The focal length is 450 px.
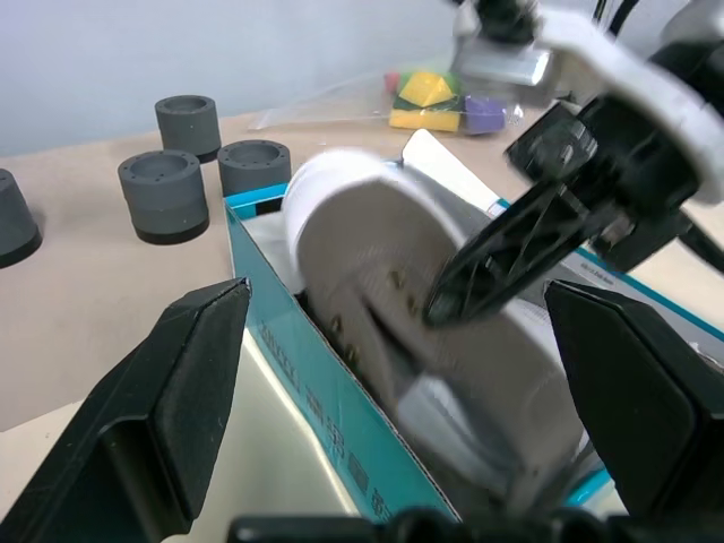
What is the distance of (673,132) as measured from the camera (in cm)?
13.1

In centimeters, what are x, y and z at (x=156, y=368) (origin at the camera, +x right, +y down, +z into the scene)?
(-3.0, 1.4, 6.4)

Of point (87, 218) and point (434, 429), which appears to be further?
point (87, 218)

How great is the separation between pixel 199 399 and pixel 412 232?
12.2 cm

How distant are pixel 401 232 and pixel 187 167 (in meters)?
0.246

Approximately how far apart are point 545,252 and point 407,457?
8.2 centimetres

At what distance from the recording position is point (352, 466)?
0.637 feet

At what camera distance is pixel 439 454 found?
0.593 feet

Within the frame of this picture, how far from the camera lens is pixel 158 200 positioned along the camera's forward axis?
343 millimetres

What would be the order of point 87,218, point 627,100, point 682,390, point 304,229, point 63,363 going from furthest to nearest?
point 87,218 → point 63,363 → point 304,229 → point 627,100 → point 682,390

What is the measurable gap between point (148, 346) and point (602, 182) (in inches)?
5.51

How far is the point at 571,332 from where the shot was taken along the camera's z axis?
0.091m

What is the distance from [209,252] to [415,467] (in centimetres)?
27.2

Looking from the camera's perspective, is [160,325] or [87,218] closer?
[160,325]

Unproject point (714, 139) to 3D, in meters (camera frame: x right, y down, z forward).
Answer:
(0.104, -0.039, 0.128)

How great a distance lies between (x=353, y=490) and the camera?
202 millimetres

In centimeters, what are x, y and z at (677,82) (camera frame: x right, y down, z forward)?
(9.9, -6.0, 13.5)

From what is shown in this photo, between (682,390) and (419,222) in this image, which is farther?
(419,222)

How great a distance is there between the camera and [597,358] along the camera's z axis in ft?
0.265

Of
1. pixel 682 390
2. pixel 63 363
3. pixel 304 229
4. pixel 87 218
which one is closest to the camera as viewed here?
pixel 682 390

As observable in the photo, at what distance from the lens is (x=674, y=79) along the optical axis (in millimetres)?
137

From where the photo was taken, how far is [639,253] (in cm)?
16.4

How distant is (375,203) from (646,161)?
9.6 cm
